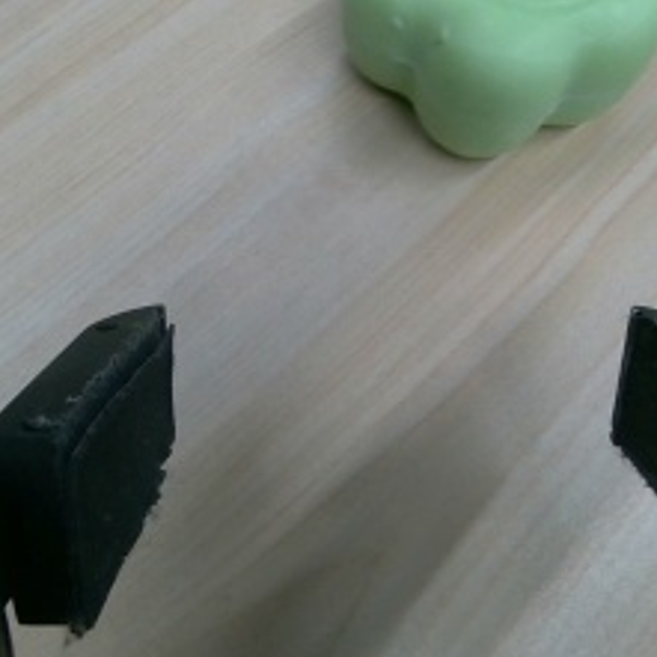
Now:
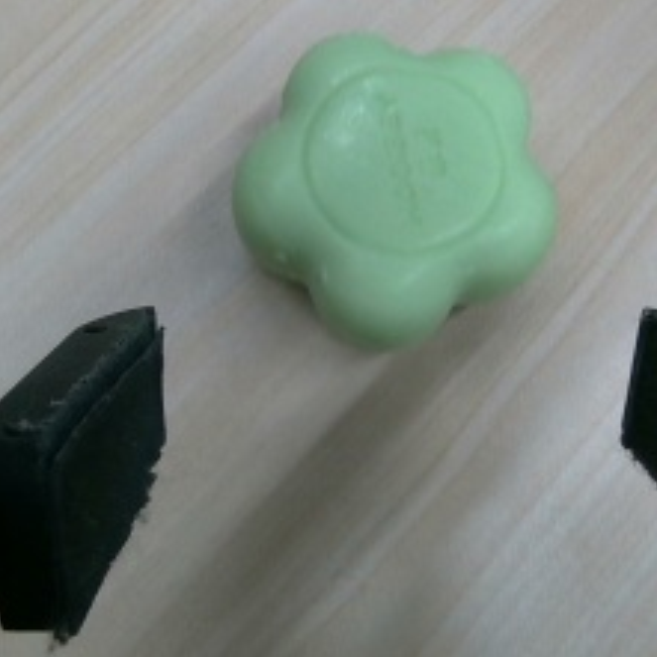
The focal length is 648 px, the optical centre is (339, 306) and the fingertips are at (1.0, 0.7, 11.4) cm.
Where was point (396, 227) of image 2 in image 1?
out of view
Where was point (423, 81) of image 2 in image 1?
out of view
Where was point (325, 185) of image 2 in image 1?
out of view
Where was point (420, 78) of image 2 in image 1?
out of view
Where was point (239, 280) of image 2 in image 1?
[335, 93]
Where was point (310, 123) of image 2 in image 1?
out of view
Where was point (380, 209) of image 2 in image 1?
out of view
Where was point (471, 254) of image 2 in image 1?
[592, 22]
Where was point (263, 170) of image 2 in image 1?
out of view
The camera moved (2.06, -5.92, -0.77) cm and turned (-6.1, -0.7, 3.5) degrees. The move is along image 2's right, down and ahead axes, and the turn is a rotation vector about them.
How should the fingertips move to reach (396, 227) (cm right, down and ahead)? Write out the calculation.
In image 1: out of view, so can't triangulate
Estimated depth ≈ 12.0 cm
Right of the camera = (x - centre x) × depth / focal length = (396 - 339) × 12.0 / 648 = 1.1 cm
Down from the camera = (y - centre y) × depth / focal length = (227 - 306) × 12.0 / 648 = -1.5 cm
Offset = (right, down, depth) - fingertips = (1.1, -1.5, 12.0) - (1.0, 0.7, 11.4) = (0.1, -2.2, 0.6) cm
Between the fingers? no
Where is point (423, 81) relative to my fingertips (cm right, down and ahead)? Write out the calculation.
In image 1: out of view, so can't triangulate
Estimated depth ≈ 12.6 cm
Right of the camera = (x - centre x) × depth / focal length = (423 - 339) × 12.6 / 648 = 1.6 cm
Down from the camera = (y - centre y) × depth / focal length = (81 - 306) × 12.6 / 648 = -4.4 cm
Offset = (right, down, depth) - fingertips = (1.6, -4.4, 12.6) - (1.0, 0.7, 11.4) = (0.6, -5.1, 1.2) cm
Between the fingers? no
